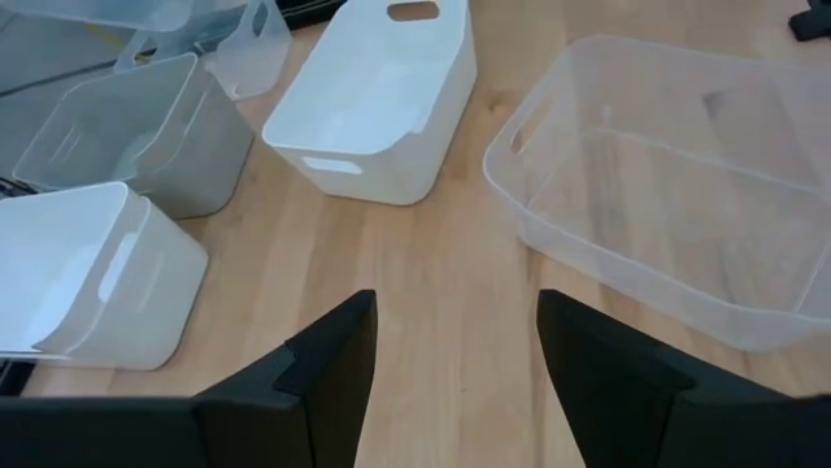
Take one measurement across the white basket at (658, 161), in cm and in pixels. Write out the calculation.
Real size ≈ 16.6 cm
Opposite edges: (648, 303), (686, 51)
Size in the image = sqrt((686 - 648)^2 + (303 - 51)^2) = 255 px
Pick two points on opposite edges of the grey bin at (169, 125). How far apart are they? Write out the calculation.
Real size ≈ 22.0 cm
Opposite edges: (55, 109), (248, 148)
Size in the image = sqrt((248 - 55)^2 + (148 - 109)^2) = 197 px
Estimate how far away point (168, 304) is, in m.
0.37
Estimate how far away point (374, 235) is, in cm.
36.9
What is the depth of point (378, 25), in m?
0.43
